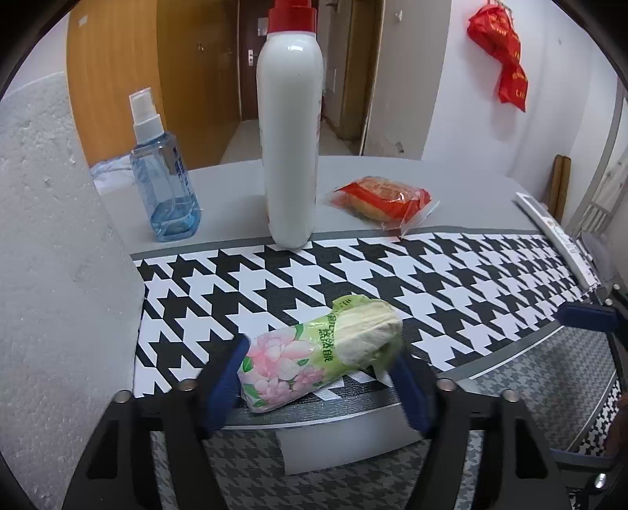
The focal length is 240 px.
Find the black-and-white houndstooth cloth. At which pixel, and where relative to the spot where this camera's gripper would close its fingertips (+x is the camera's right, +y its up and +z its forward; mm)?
(431, 274), offset (87, 33, 35)

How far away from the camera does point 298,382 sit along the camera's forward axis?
0.285 ft

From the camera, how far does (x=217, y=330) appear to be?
0.428 feet

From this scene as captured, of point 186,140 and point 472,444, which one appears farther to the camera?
point 186,140

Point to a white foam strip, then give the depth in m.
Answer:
(341,443), 0.094 m

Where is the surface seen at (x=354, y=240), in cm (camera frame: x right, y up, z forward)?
(3.0, 2.5, 18.5)

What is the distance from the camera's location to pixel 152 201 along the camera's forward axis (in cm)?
15.1

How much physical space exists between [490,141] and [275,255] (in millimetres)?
1496

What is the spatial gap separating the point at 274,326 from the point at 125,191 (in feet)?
0.954

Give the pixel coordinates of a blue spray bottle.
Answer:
(165, 176)

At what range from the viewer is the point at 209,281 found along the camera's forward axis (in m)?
0.153

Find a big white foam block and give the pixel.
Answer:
[51,274]

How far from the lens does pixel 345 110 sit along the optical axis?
2100mm

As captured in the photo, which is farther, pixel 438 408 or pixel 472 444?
pixel 472 444

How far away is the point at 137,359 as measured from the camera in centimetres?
11.2

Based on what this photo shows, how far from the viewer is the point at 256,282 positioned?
15.4 centimetres

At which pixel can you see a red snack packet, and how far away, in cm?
(382, 198), 19.0 cm

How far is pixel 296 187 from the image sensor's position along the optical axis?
0.445 feet

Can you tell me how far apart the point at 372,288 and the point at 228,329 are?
93mm

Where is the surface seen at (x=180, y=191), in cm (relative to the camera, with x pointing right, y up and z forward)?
(-10.7, 6.5, 16.2)

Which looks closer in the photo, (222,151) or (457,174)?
(457,174)

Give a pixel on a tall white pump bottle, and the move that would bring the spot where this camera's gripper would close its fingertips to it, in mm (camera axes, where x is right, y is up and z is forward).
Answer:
[290, 137], offset (-13, 105, -19)

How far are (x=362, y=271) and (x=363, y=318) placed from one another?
0.231 ft
